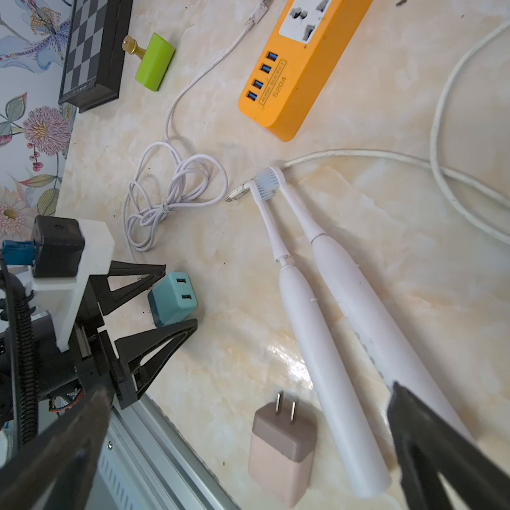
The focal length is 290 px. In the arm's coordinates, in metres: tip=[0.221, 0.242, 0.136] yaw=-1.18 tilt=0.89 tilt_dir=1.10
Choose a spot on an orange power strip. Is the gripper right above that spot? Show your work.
Orange power strip: pixel (315, 27)
Spot straight below the gripper: (367, 351)
Error right in the image ≈ -0.012 m
Error up in the image ≈ 0.214 m
Image right, in the arm's axes = (cos(yaw), sin(yaw)) = (cos(-1.18), sin(-1.18)) = (0.381, -0.925)
Image up, in the arm's axes = (-sin(yaw), cos(yaw)) = (0.925, 0.381)
Move = error right * image right + error up * image up = -0.012 * (0.381, -0.925) + 0.214 * (0.925, 0.381) = (0.193, 0.093) m
Target = tip + move = (0.221, 0.242) + (0.193, 0.093) = (0.414, 0.335) m
Distance to move = sqrt(0.193^2 + 0.093^2) = 0.214 m
Lined up (within 0.02 m)? 0.214 >= 0.02, so no
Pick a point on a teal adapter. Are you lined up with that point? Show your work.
Teal adapter: pixel (171, 298)
Spot straight below the gripper: (367, 351)
Error right in the image ≈ -0.172 m
Error up in the image ≈ 0.031 m
Image right, in the arm's axes = (cos(yaw), sin(yaw)) = (cos(-1.18), sin(-1.18)) = (0.381, -0.925)
Image up, in the arm's axes = (-sin(yaw), cos(yaw)) = (0.925, 0.381)
Move = error right * image right + error up * image up = -0.172 * (0.381, -0.925) + 0.031 * (0.925, 0.381) = (-0.037, 0.171) m
Target = tip + move = (0.221, 0.242) + (-0.037, 0.171) = (0.184, 0.413) m
Distance to move = sqrt((-0.037)^2 + 0.171^2) = 0.175 m
Lined up (within 0.02 m)? 0.175 >= 0.02, so no
